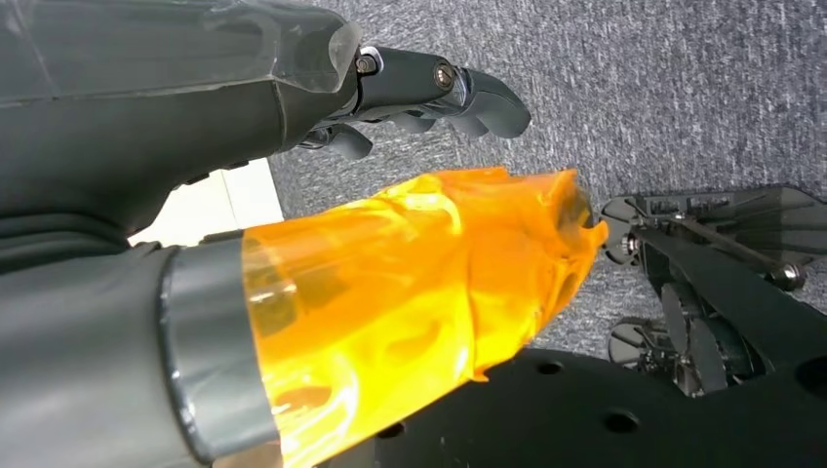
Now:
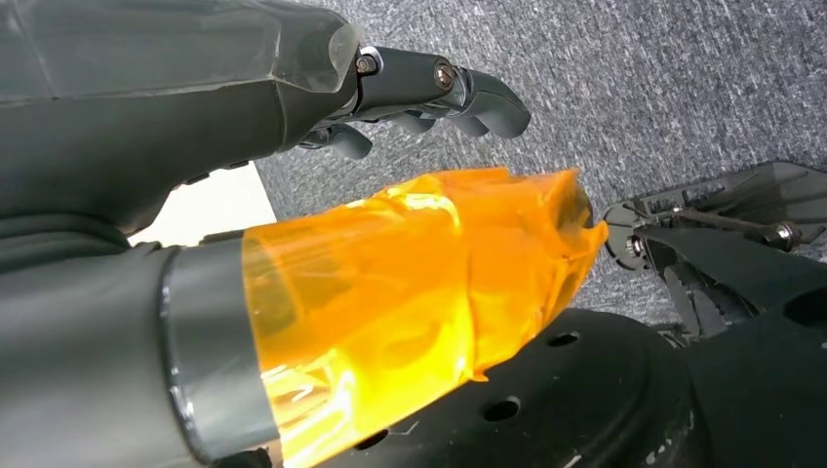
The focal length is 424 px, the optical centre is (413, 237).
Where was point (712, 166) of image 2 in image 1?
[722, 177]
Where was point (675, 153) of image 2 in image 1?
[689, 157]
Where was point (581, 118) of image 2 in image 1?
[603, 102]
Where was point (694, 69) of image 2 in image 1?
[732, 75]
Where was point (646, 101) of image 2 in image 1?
[673, 99]
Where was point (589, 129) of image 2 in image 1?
[608, 115]
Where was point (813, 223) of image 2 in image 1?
[803, 252]
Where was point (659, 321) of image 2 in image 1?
[632, 314]
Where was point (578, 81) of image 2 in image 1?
[609, 63]
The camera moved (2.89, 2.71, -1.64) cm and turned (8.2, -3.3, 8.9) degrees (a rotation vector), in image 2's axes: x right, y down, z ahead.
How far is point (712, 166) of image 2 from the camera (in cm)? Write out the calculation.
Same point in image 1: (722, 177)
Lens distortion: small
Without the rotation = (722, 177) rotated by (-8.2, 3.3, -8.9) degrees = (746, 187)
Parallax in x = 746 - 712 = 34 px
Pixels from centre = 746 - 413 = 333 px
Depth = (focal length * move right - pixels from centre * move ahead) / parallax = (424 * 2.89 - 333 * (-1.64)) / 34 = (1225.36 - (-546.12)) / 34 = 1771.48 / 34 = 52.1 cm
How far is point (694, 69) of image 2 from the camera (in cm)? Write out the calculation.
Same point in image 1: (732, 75)
Lens distortion: small
Without the rotation = (732, 75) rotated by (-8.2, 3.3, -8.9) degrees = (729, 88)
Parallax in x = 729 - 694 = 35 px
Pixels from centre = 729 - 413 = 316 px
Depth = (focal length * move right - pixels from centre * move ahead) / parallax = (424 * 2.89 - 316 * (-1.64)) / 35 = (1225.36 - (-518.24)) / 35 = 1743.6 / 35 = 49.8 cm
